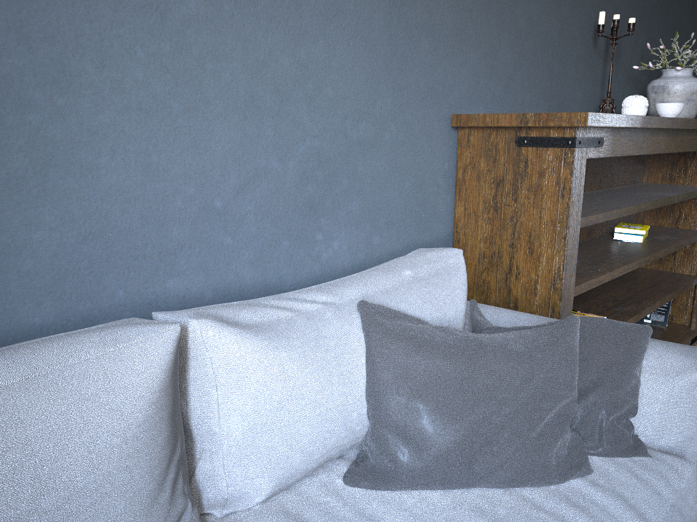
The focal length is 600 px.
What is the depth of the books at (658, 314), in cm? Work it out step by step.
Opposite edges: (639, 322), (671, 302)
True size ≈ 21.1 cm
Size in pixels = √((671 − 639)² + (322 − 302)²) = 38 px
Depth = focal length × true size ÷ size in pixels = 600 × 21.1 ÷ 38 = 333.2 cm
